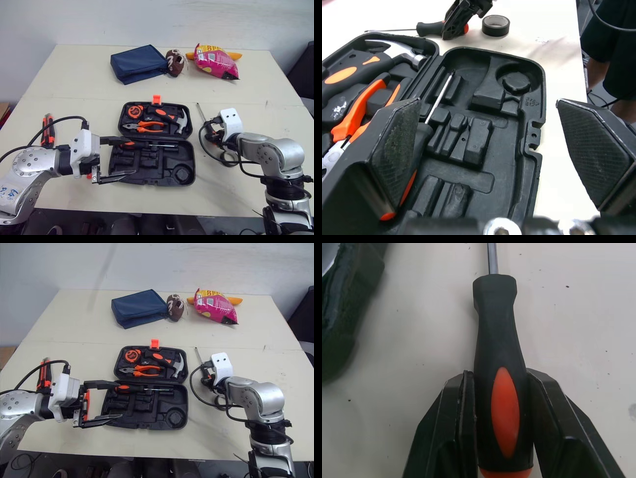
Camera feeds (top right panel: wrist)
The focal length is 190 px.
Question: How far back from the lens is the tape roll at (495, 24), in cm? Round it.
Answer: 37

Question: width of the tape roll at (495, 24), in cm? Round it.
Answer: 5

